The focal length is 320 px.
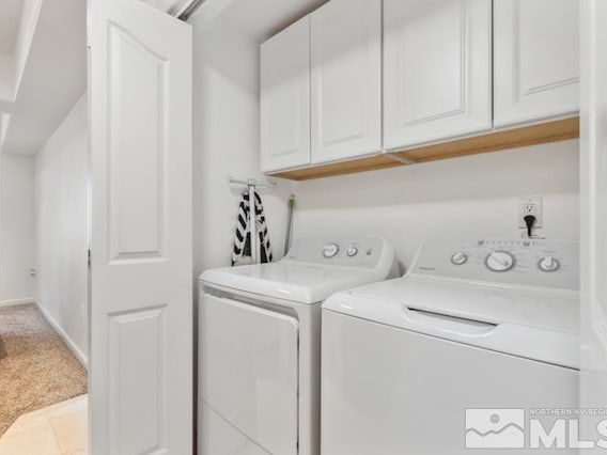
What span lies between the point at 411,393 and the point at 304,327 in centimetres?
38

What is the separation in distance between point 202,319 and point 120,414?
1.58 ft

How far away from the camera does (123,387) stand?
1.29 meters

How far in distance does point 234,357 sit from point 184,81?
1.26 meters

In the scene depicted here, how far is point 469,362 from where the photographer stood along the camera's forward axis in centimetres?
75

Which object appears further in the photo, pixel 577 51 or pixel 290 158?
pixel 290 158

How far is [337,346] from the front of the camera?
0.99m

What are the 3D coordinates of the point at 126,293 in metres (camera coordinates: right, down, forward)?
(-0.73, 0.27, 1.29)

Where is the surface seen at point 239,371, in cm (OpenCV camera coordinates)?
(-26, 58, 129)

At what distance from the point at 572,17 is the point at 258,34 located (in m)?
1.51

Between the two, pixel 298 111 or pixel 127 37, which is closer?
pixel 127 37

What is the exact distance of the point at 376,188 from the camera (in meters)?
1.74

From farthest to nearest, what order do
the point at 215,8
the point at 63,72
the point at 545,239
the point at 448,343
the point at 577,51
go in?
the point at 63,72 > the point at 215,8 > the point at 545,239 > the point at 577,51 > the point at 448,343

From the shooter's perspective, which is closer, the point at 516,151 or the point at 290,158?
the point at 516,151

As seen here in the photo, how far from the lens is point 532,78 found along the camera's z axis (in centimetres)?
104

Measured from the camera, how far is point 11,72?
2679 mm

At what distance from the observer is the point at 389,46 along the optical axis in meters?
1.34

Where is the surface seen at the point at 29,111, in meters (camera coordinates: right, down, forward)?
(-2.60, -1.10, 2.92)

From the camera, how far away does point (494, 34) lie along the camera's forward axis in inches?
43.3

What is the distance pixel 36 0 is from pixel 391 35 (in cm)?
188

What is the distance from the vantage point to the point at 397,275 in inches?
62.8

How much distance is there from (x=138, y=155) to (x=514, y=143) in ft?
5.03

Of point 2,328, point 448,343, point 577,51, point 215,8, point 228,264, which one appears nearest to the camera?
point 448,343
